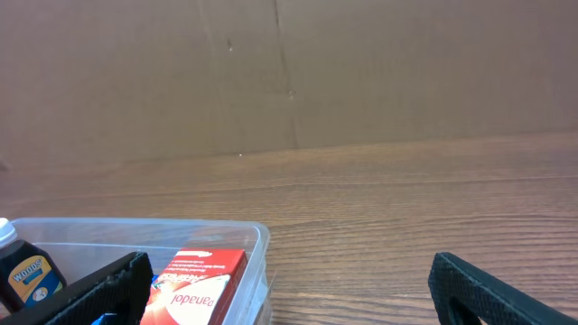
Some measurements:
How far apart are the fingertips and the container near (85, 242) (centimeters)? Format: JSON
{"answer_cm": 33.1}
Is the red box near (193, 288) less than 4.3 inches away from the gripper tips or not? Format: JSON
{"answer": false}
